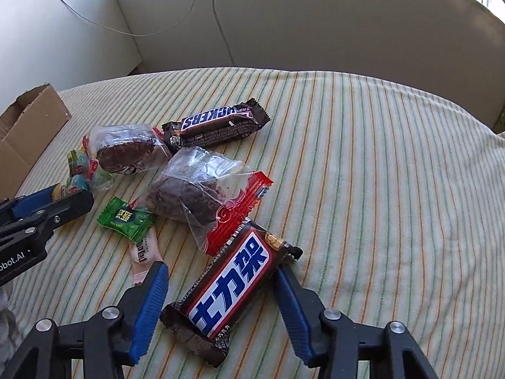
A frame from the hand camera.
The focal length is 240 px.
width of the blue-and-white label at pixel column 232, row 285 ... 16 mm.
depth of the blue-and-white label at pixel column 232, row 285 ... 105 mm.
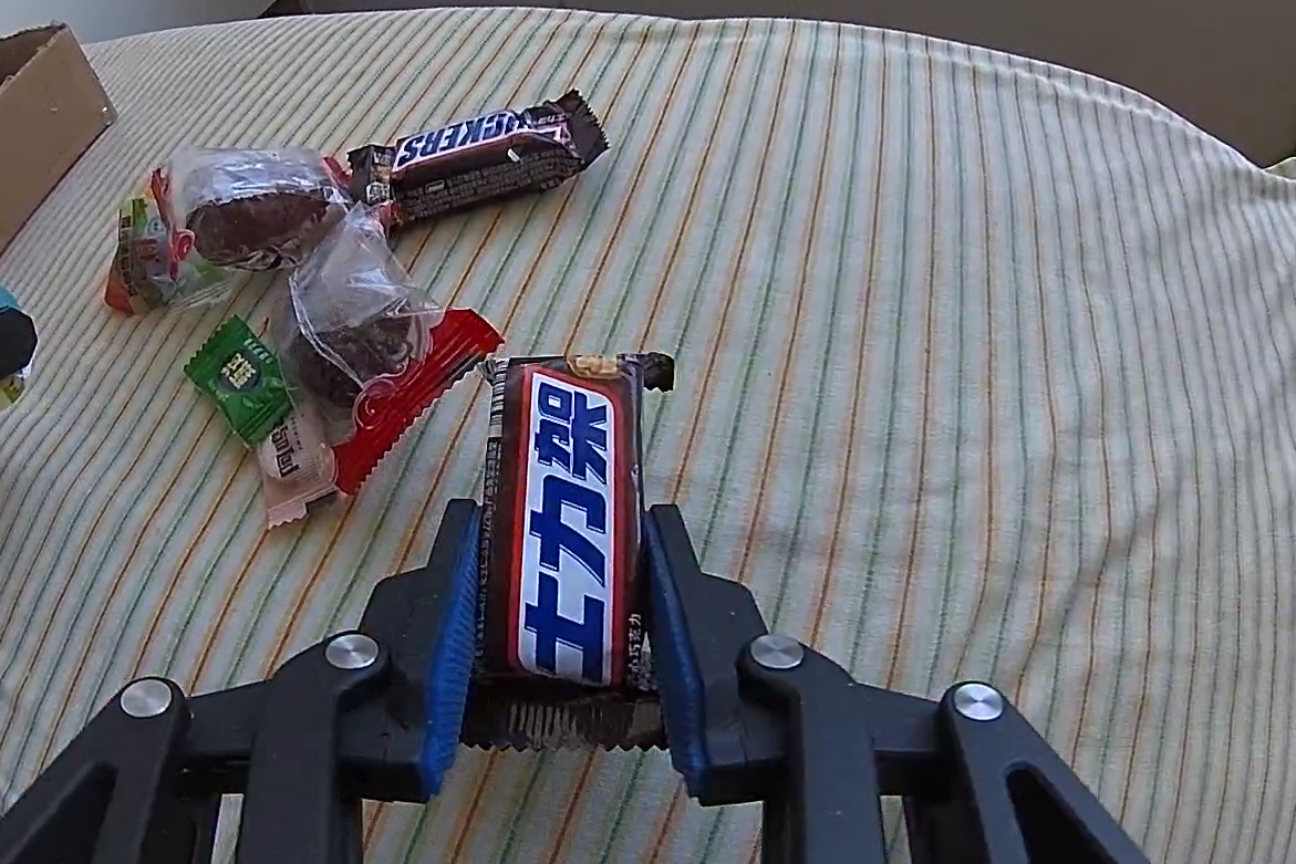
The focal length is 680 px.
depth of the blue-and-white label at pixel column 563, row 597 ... 99 mm.
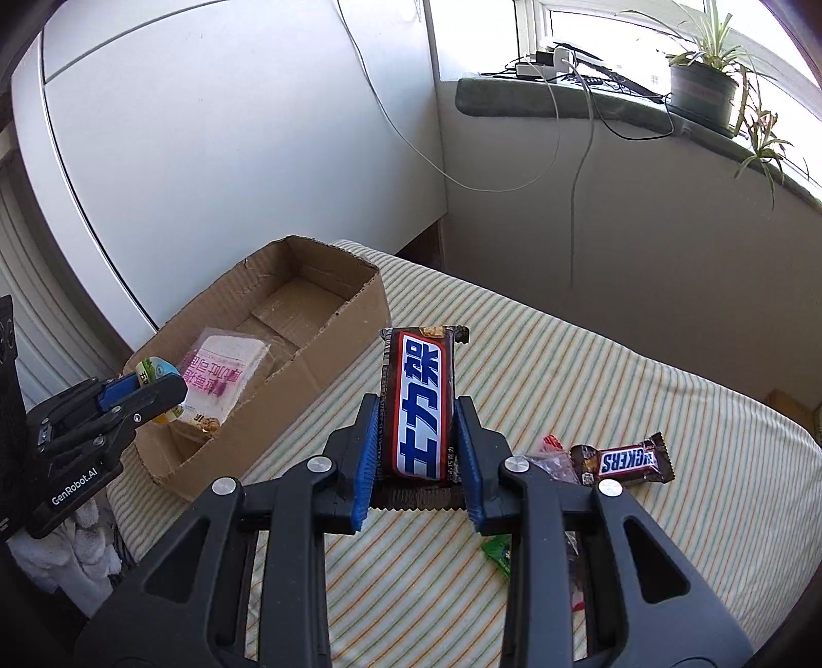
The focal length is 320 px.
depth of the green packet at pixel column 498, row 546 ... 157 mm.
